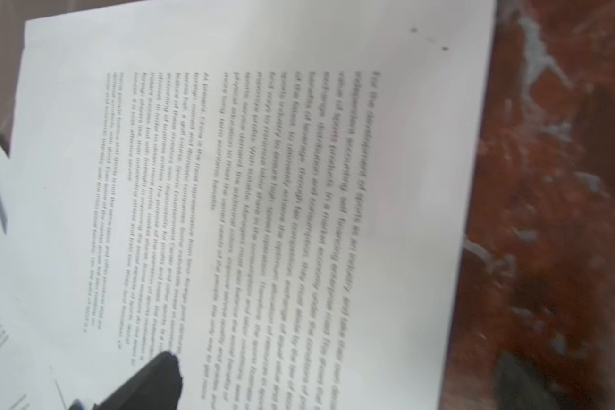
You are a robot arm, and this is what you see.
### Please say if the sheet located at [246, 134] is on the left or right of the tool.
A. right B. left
B

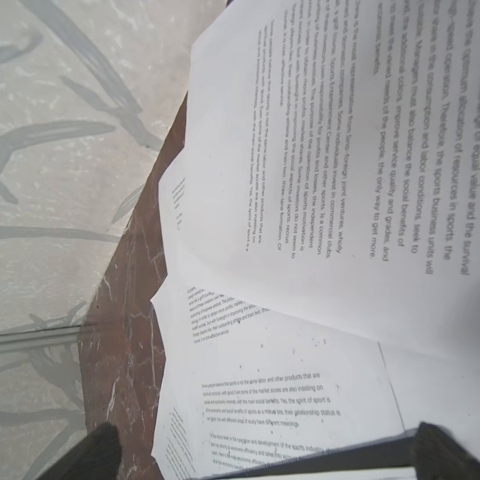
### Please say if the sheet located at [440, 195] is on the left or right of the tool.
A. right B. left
A

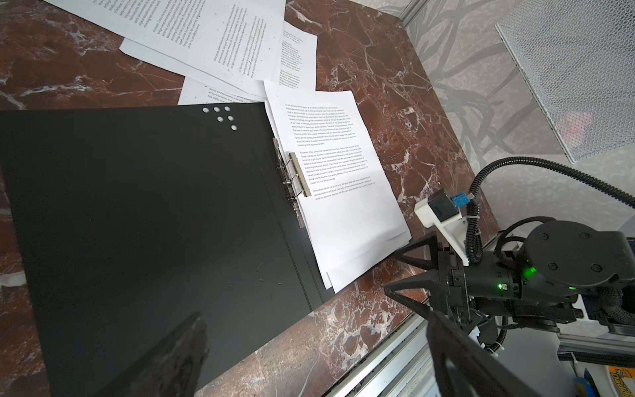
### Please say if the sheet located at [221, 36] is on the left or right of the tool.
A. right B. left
B

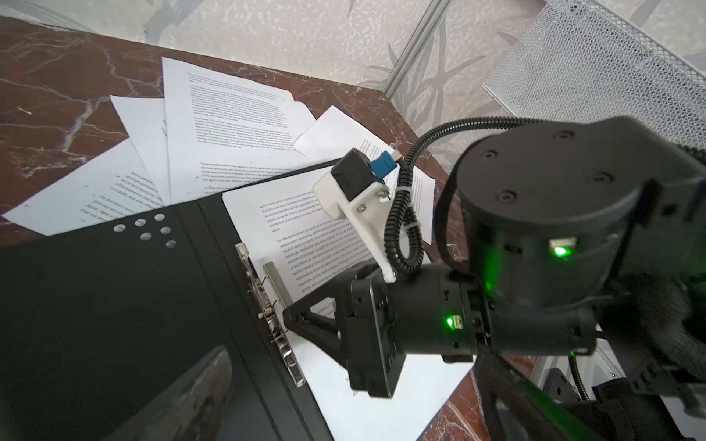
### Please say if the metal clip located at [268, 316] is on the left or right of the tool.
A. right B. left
B

